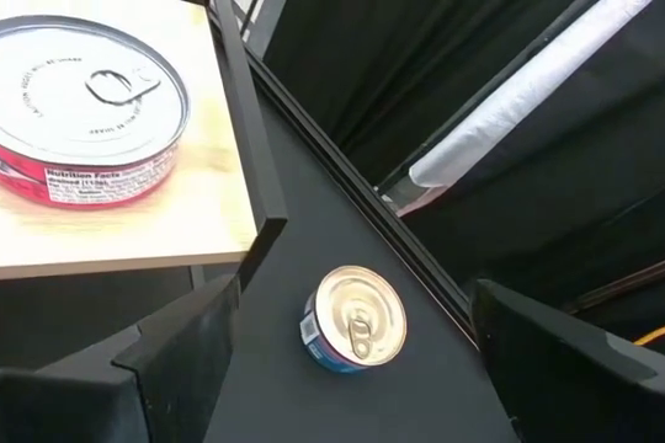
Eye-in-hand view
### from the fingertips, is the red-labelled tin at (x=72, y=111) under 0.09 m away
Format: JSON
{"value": false}

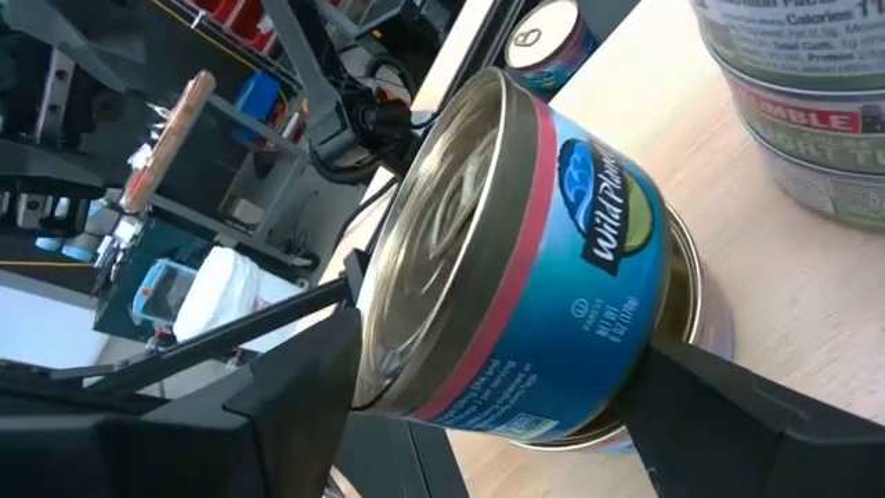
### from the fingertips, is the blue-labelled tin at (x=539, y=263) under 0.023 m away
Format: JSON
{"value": false}

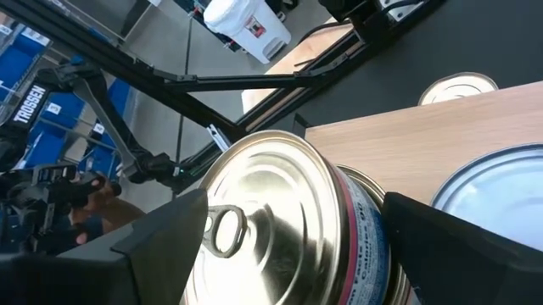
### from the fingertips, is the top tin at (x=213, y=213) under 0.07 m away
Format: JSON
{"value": true}

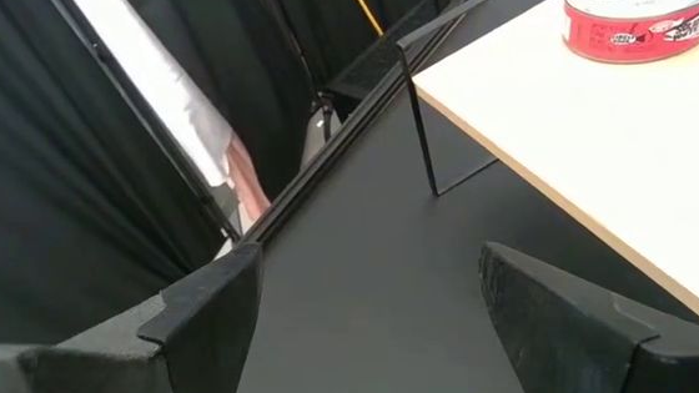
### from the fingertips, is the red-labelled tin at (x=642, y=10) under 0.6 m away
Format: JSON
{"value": true}

